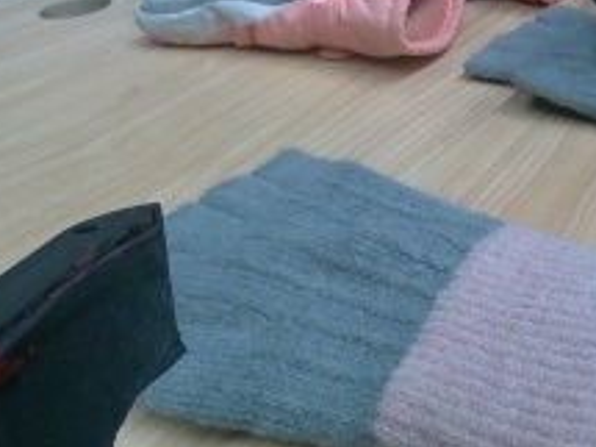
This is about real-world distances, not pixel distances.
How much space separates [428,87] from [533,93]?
55mm

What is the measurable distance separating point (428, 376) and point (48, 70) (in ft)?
1.03

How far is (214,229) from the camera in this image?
20.8cm

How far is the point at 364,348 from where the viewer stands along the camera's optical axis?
14.9 centimetres

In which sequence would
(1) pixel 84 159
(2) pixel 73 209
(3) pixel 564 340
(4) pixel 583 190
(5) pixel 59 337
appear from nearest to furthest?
(5) pixel 59 337 → (3) pixel 564 340 → (4) pixel 583 190 → (2) pixel 73 209 → (1) pixel 84 159

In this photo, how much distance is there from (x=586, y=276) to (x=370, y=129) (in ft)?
0.45

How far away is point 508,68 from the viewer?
0.28 m

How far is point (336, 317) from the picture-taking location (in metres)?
0.16

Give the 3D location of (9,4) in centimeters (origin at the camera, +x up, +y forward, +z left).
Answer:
(16.6, 49.7, 21.3)

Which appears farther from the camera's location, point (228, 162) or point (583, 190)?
point (228, 162)

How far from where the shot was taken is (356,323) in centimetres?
15.7

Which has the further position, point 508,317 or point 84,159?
point 84,159

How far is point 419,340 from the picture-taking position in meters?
0.14

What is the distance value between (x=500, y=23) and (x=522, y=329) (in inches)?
10.33

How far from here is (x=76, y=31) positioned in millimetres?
427

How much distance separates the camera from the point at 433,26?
1.009ft

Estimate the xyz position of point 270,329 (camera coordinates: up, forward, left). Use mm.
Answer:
(-28, 166, 6)

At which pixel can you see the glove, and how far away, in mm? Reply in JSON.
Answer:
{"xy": [406, 326], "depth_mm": 150}
